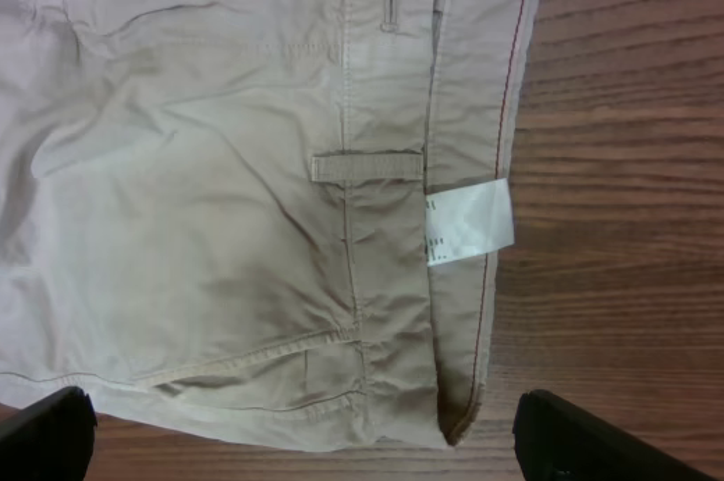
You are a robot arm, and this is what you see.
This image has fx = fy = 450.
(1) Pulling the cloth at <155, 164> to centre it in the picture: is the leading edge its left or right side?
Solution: right
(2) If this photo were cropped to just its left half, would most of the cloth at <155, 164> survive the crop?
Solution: yes
